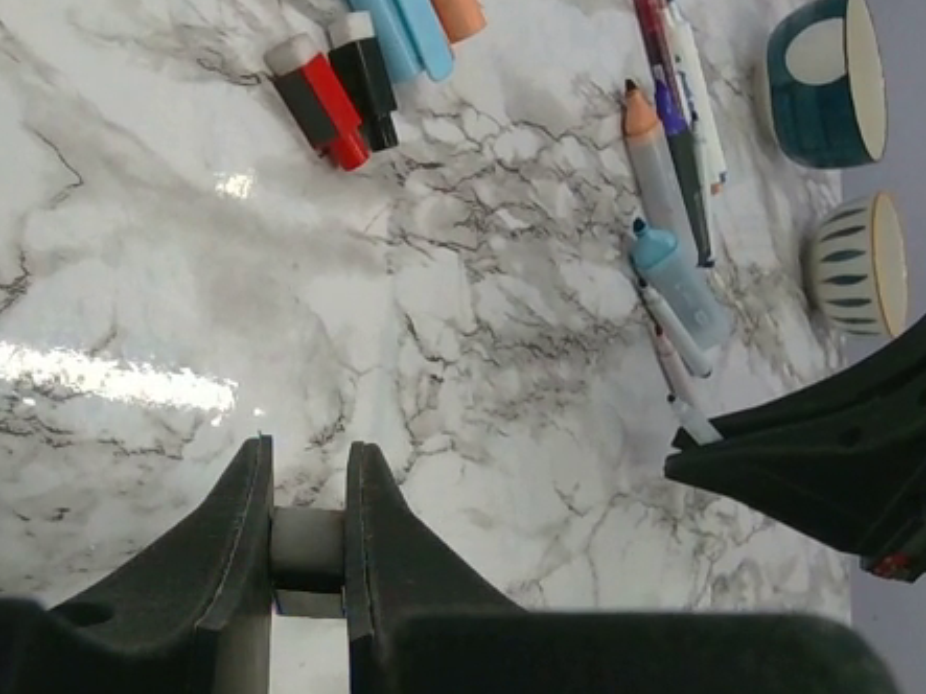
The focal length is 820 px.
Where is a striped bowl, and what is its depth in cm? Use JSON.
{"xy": [855, 258], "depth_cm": 57.4}
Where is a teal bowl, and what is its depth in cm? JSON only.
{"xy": [822, 80], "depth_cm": 50.2}
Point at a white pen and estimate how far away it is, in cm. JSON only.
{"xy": [697, 362], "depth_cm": 43.4}
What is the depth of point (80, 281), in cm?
18.6
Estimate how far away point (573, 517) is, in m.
0.342
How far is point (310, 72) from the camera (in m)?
0.227
